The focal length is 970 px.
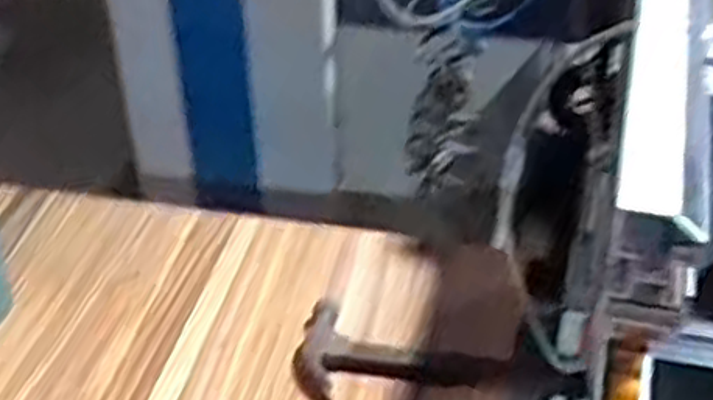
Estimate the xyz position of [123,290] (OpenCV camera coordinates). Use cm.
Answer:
(-28.1, 10.9, 115.4)

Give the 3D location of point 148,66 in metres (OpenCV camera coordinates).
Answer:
(-0.326, -0.211, 1.509)

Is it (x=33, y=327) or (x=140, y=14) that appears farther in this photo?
(x=140, y=14)

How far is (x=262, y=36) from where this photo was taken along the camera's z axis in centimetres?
141.4

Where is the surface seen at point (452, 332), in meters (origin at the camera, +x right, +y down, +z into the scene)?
(0.117, 0.163, 1.216)

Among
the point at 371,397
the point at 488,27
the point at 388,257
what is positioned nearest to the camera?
the point at 371,397

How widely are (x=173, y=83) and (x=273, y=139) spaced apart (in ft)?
0.586

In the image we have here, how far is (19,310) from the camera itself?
1.091 meters

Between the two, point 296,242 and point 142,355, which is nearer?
point 142,355

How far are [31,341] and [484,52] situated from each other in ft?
2.446

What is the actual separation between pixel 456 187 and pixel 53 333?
0.717m

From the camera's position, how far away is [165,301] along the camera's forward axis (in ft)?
3.739

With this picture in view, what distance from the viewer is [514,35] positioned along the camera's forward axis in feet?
4.477

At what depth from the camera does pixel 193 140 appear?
156.0 cm

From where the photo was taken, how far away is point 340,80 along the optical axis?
4.841ft

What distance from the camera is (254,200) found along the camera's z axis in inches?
63.86

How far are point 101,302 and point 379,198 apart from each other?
0.588m

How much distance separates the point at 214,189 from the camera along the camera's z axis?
1.601 metres

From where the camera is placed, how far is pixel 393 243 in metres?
1.212

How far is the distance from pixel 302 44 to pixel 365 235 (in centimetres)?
35.4

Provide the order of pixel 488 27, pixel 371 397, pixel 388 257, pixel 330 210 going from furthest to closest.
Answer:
pixel 330 210
pixel 488 27
pixel 388 257
pixel 371 397

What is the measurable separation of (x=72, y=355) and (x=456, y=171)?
705 mm

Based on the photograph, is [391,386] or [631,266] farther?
[391,386]
